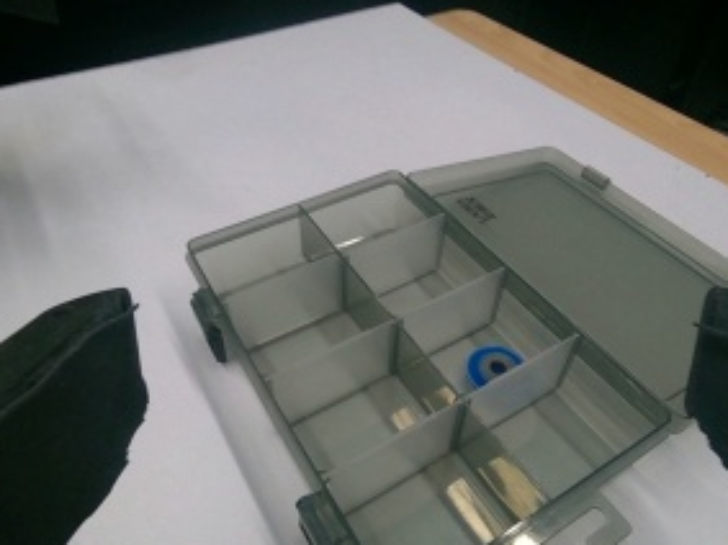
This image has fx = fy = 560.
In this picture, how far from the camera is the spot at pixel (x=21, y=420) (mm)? Somewhere near 60 millimeters.
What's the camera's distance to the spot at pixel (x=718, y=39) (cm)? 126.9 centimeters, roughly.
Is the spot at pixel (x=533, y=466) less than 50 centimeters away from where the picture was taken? Yes
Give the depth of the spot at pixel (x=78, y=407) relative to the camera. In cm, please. 7.0 centimeters from the camera.
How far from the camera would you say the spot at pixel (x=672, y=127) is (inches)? Looks like 18.5 inches.
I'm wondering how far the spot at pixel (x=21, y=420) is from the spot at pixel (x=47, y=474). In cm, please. I'd say 0.9 centimeters.
